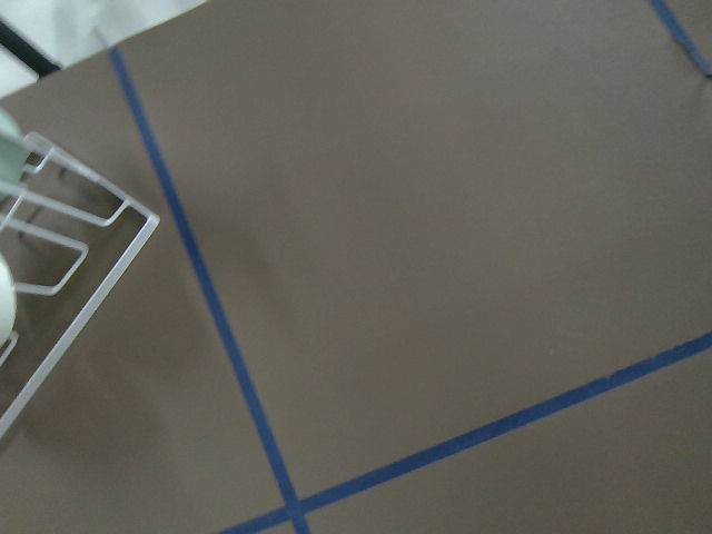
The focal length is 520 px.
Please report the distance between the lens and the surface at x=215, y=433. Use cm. 37.0
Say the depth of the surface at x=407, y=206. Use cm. 38.0
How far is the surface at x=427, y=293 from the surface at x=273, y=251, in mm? 118
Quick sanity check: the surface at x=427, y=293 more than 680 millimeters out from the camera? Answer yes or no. No.
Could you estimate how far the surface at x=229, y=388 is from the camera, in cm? 37.3
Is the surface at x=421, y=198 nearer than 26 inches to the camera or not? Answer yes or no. Yes.
